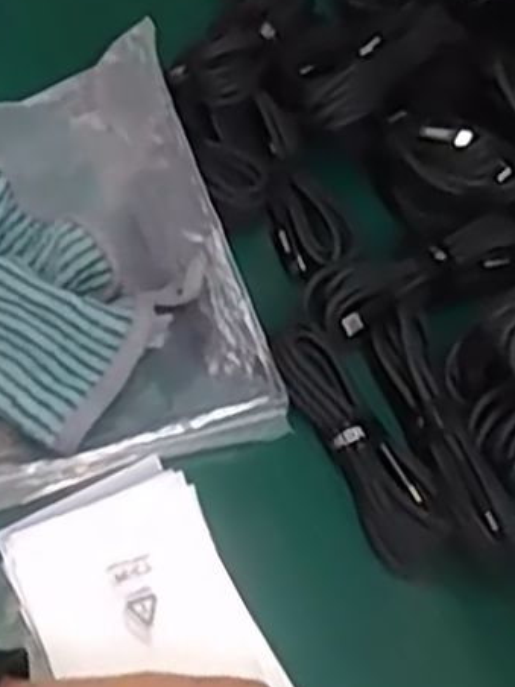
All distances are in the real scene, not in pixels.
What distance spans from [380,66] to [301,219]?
0.293ft

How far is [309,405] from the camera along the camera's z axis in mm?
429

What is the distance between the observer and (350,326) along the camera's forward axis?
0.442 metres

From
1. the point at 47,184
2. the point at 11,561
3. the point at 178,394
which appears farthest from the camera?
the point at 47,184

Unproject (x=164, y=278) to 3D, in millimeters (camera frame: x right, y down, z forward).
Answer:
(-40, -28, 444)

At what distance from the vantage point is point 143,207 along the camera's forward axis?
0.455 metres

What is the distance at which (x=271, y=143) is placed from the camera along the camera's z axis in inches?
19.28

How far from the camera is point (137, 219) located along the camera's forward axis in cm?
45.6

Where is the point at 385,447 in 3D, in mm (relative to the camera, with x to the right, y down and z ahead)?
(49, 40, 413)

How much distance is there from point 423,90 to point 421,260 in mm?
94

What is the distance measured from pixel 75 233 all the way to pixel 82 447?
94 mm

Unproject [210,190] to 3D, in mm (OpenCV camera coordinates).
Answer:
(-21, -69, 457)

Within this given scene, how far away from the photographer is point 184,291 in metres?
0.427

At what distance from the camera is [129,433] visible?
1.370 feet

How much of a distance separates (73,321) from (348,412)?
4.56 inches

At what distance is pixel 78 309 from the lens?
0.403m

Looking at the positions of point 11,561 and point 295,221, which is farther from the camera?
point 295,221

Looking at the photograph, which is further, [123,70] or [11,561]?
[123,70]

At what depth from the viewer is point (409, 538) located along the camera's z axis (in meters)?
0.412

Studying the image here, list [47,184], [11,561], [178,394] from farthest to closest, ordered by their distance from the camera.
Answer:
1. [47,184]
2. [178,394]
3. [11,561]

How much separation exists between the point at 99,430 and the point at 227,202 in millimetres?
118

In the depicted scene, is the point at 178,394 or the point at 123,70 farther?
the point at 123,70

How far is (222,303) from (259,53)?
0.129m
